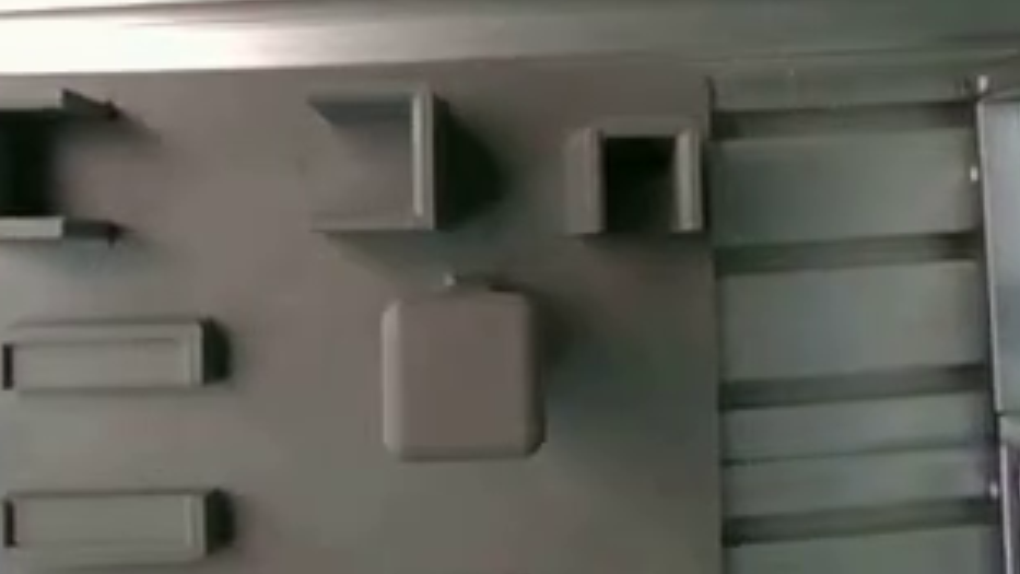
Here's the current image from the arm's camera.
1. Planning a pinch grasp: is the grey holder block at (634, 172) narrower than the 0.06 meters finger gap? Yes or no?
Yes.
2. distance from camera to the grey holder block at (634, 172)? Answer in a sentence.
The grey holder block at (634, 172) is at a depth of 36.3 centimeters.
